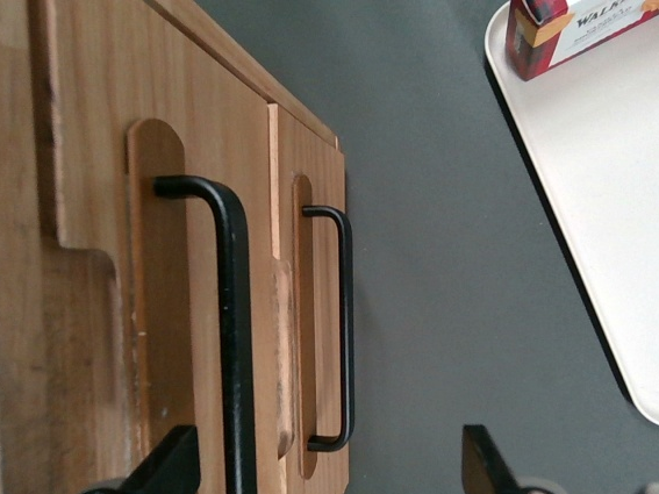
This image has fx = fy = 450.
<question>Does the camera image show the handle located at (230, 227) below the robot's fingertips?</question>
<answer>No.</answer>
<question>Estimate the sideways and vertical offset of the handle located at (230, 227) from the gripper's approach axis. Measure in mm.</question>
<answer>You'd move 33 mm left and 71 mm up.</answer>
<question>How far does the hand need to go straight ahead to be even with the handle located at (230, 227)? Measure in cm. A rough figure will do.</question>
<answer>1 cm along the approach axis.</answer>
